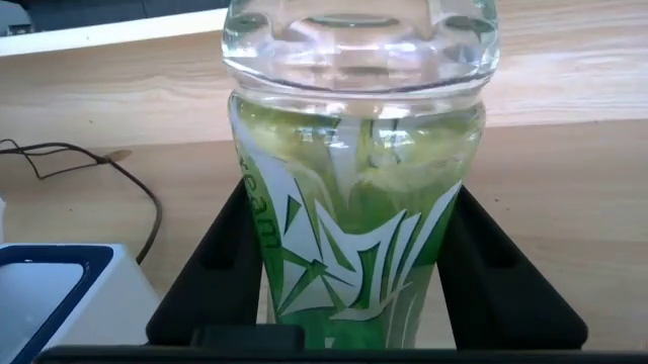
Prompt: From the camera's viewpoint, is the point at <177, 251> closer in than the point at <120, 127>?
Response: yes

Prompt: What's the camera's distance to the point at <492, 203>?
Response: 0.271 m

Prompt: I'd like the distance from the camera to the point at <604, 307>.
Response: 0.191 m

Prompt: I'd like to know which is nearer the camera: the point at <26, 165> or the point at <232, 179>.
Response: the point at <232, 179>

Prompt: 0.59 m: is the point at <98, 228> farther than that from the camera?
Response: no

